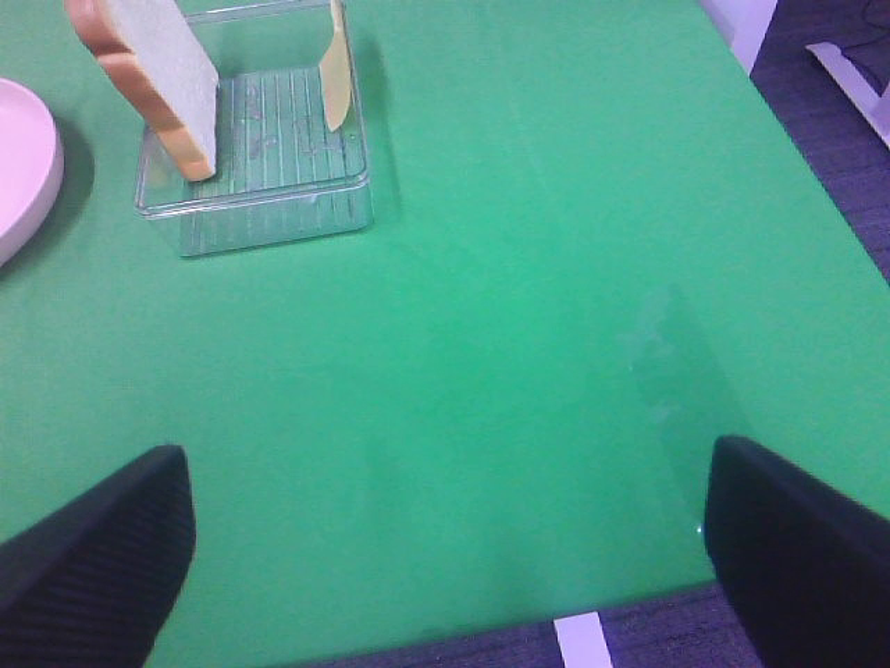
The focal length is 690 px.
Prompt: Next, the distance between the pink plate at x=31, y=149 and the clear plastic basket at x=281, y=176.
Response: around 17.0 centimeters

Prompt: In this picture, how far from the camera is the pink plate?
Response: around 47.1 centimeters

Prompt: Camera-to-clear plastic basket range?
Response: around 46.2 centimeters

